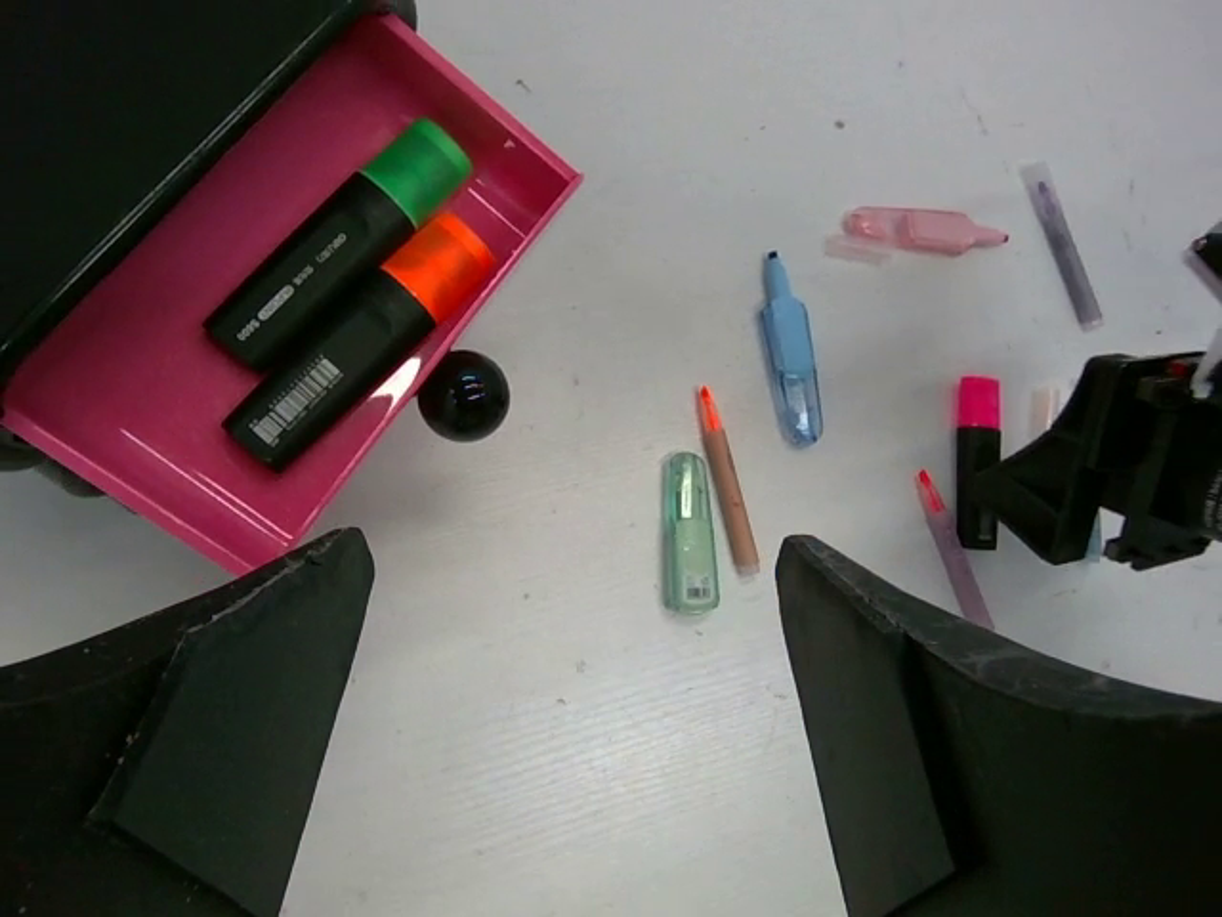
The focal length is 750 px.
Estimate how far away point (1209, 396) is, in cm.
31.5
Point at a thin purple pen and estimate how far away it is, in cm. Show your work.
Position in the image: (1060, 245)
Opposite edges: (1031, 164), (1092, 327)
Size in the image = sqrt((1092 - 1031)**2 + (327 - 164)**2) = 174 px
Real size ~ 12.0 cm
Distance from the camera = focal length * real size / size in the image = 750 * 12.0 / 174 = 51.7 cm
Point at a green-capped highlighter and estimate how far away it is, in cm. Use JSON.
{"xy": [344, 237], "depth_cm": 24.5}
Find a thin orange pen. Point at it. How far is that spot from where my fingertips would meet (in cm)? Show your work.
Where the fingertips would meet: pixel (569, 550), depth ~ 14.9 cm
Thin orange pen: pixel (728, 478), depth ~ 41.4 cm
Ahead = object depth - fingertip depth = 41.4 - 14.9 = 26.5 cm
Right of the fingertips ~ 7.8 cm
Down from the fingertips ~ -1.0 cm
Straight-line distance = sqrt(ahead**2 + right**2 + down**2) = sqrt(26.5**2 + 7.8**2 + (-1.0)**2) = 27.6 cm
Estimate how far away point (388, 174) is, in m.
0.252
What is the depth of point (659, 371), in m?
0.421
